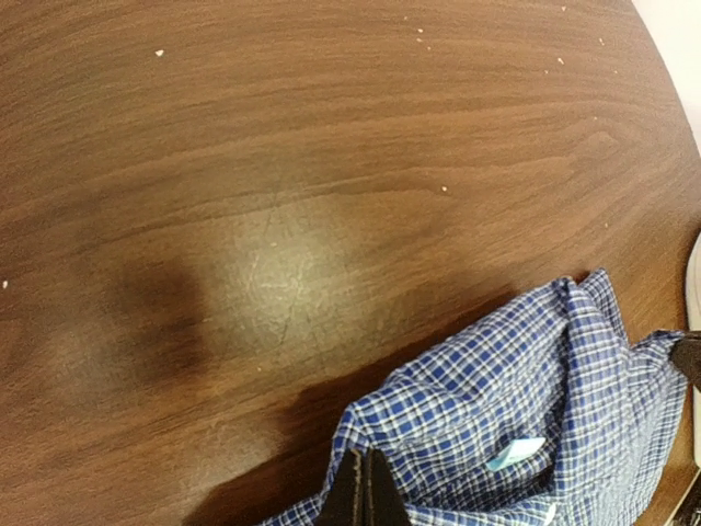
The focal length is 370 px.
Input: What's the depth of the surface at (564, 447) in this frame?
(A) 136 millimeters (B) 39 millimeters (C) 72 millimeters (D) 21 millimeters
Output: A
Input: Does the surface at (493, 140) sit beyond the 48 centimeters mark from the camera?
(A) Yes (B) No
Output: B
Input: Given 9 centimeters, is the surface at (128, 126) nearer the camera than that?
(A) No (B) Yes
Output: A
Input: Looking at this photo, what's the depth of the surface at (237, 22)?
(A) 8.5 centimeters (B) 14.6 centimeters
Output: B
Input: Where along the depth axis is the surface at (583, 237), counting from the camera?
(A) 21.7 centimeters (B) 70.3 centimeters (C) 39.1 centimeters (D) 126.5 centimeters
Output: A
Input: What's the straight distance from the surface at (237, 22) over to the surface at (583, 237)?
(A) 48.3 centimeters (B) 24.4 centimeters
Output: B
